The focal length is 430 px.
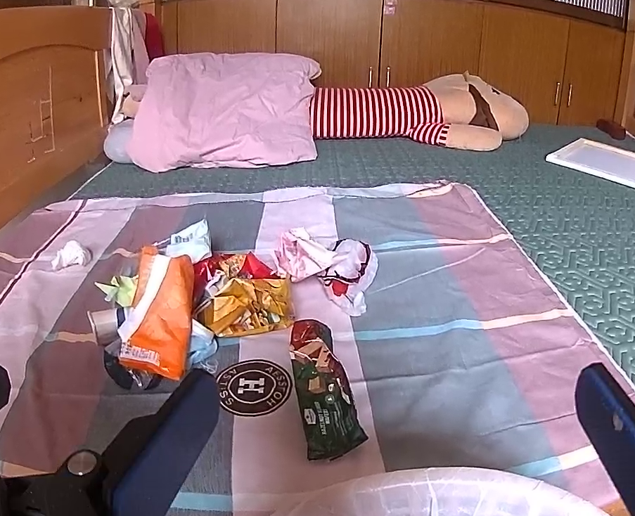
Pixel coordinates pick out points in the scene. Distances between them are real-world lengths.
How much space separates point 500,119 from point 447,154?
24.7cm

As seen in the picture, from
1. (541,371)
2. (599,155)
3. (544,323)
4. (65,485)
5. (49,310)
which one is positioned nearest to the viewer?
(65,485)

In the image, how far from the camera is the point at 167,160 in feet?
3.347

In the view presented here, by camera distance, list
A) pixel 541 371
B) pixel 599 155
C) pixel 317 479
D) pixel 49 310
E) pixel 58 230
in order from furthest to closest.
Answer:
pixel 599 155, pixel 58 230, pixel 49 310, pixel 541 371, pixel 317 479

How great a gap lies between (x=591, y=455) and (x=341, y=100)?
111.6 cm

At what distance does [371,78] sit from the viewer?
148.8 cm

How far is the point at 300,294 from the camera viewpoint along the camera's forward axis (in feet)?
1.847

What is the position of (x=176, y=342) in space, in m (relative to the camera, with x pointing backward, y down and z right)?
(-0.412, 0.083, -0.143)

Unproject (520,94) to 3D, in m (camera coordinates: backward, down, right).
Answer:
(-1.480, -0.651, 0.776)

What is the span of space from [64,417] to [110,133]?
983mm

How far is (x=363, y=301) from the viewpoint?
0.522 meters

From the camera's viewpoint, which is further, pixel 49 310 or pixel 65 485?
pixel 49 310

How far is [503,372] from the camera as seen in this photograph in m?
0.414

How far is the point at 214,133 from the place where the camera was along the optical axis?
1.021 meters

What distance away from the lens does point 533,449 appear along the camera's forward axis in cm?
32.7

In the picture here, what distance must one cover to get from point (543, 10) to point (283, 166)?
4.091 ft

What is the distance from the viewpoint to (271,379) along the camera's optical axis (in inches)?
17.08

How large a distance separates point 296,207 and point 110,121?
0.790 metres

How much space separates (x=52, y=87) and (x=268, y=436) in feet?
3.171

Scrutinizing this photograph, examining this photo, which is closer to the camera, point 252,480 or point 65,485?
point 65,485

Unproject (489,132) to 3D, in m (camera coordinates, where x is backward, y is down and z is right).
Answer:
(-1.126, -0.361, 0.482)

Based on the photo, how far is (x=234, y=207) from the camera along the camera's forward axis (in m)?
0.812

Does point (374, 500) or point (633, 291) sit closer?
point (374, 500)
